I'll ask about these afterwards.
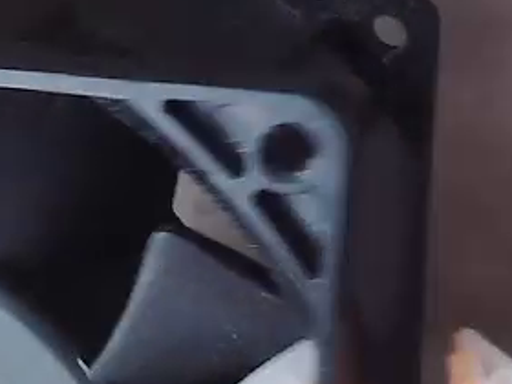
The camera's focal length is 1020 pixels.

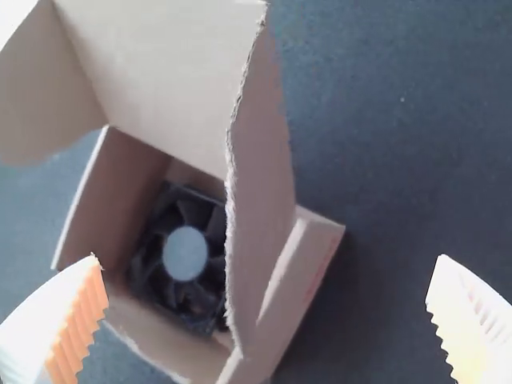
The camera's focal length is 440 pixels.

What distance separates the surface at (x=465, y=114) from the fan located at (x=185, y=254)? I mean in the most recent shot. ~23.6 centimeters
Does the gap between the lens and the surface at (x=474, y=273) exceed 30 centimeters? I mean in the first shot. no
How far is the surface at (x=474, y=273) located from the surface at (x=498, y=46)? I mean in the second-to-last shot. ~4.3 centimeters
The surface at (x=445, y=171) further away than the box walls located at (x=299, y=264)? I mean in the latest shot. yes
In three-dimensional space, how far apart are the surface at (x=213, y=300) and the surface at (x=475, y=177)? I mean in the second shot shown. ~21.1 centimeters
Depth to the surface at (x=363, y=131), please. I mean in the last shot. ~31.8 centimeters
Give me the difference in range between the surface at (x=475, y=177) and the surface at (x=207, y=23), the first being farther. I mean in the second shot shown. ~11.8 centimeters
